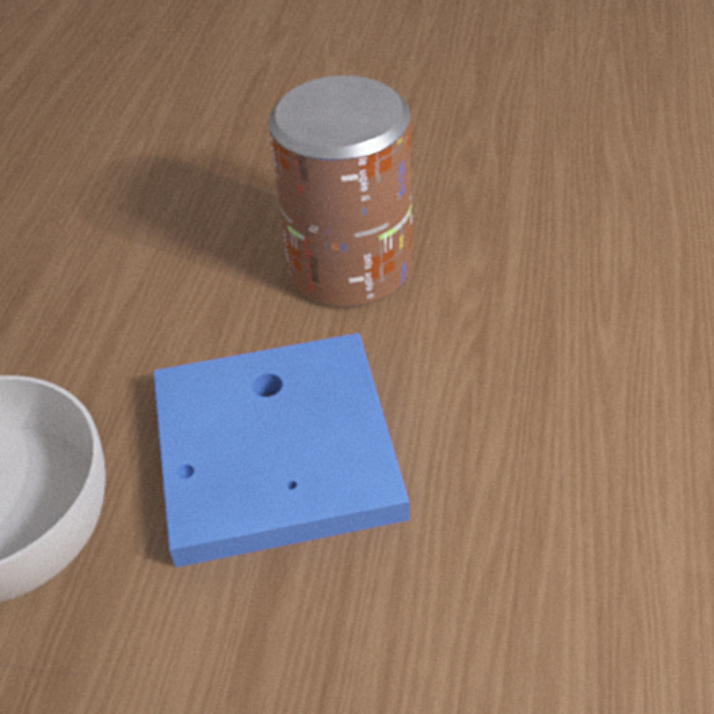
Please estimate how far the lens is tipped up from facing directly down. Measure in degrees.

43 deg

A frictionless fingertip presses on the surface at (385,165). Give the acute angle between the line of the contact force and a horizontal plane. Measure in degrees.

0 deg

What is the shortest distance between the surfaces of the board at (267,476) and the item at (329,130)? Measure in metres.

0.033 m

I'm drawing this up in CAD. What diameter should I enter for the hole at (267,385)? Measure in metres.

0.016 m

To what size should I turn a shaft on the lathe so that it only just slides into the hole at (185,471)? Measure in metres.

0.009 m

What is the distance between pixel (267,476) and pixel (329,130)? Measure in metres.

0.176 m

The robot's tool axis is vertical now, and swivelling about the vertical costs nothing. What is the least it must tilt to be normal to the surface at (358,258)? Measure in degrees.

90 deg

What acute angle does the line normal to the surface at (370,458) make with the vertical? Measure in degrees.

0 deg

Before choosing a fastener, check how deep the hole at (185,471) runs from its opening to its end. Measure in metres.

0.004 m

